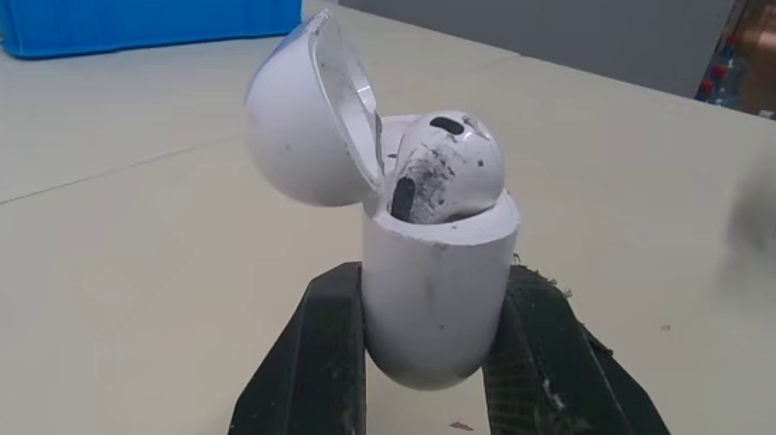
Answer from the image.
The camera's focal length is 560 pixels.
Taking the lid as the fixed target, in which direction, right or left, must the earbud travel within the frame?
left
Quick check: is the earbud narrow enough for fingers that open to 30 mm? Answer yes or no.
yes
